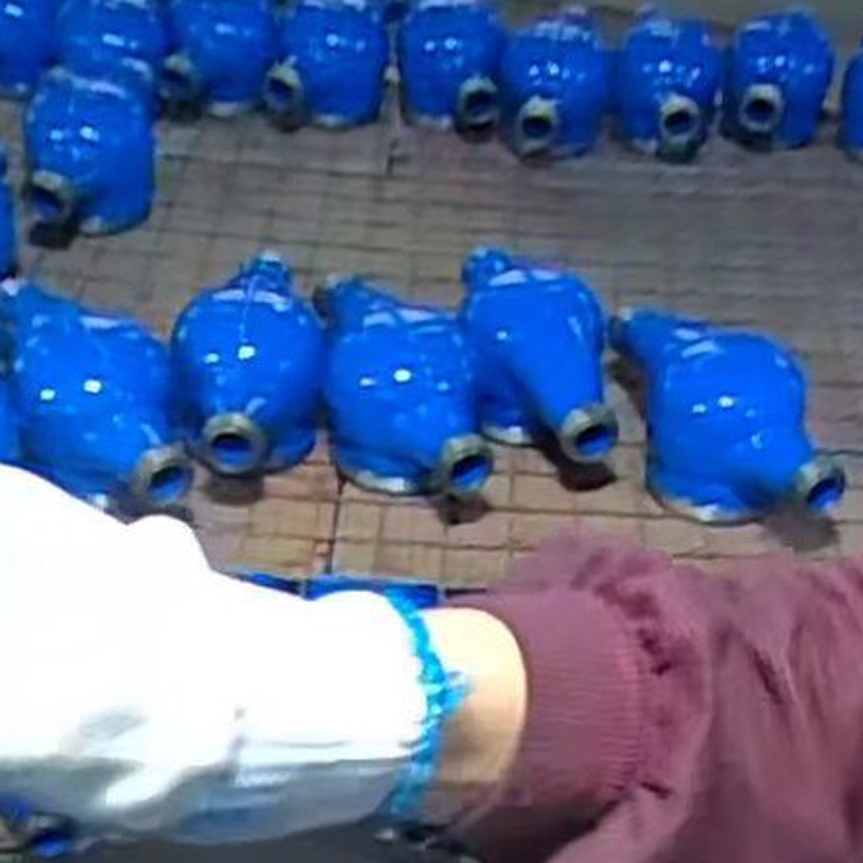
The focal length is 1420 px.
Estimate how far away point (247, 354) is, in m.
0.766
